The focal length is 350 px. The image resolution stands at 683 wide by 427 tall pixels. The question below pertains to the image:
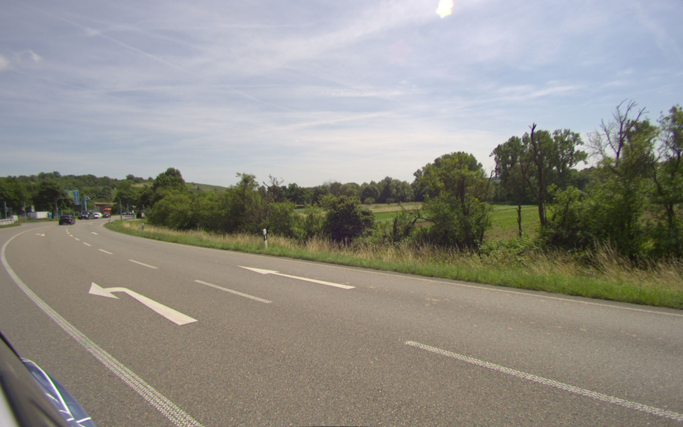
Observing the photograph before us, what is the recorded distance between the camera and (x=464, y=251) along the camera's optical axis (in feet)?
51.8

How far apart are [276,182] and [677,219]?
87.6 feet

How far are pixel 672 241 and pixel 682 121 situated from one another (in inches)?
178

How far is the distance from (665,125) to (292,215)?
18.0 m

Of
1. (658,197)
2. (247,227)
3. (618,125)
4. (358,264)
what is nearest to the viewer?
(358,264)

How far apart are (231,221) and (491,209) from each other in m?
24.0

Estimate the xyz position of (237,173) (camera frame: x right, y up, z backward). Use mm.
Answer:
(-9189, 3480, -33052)

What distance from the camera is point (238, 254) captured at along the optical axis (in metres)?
14.6

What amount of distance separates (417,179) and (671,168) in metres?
9.65

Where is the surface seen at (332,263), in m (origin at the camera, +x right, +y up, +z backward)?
(-0.12, -1.56, -11.18)

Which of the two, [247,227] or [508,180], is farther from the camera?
[247,227]

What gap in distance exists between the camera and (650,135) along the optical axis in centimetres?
1237

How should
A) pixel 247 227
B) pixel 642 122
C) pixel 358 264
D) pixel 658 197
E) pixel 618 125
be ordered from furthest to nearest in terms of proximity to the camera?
pixel 247 227 > pixel 618 125 > pixel 642 122 > pixel 658 197 > pixel 358 264

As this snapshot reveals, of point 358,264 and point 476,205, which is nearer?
point 358,264

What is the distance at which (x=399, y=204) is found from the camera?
17496 millimetres

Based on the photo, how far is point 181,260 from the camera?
41.6 feet

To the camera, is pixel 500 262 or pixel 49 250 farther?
pixel 49 250

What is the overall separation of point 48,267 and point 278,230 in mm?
14481

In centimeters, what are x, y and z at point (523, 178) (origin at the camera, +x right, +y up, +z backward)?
(872, 155, -1654)

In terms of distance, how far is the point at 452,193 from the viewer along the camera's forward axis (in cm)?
1699

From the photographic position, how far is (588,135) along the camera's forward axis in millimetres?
14503

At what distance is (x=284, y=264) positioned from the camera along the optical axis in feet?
36.9

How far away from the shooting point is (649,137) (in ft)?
37.8
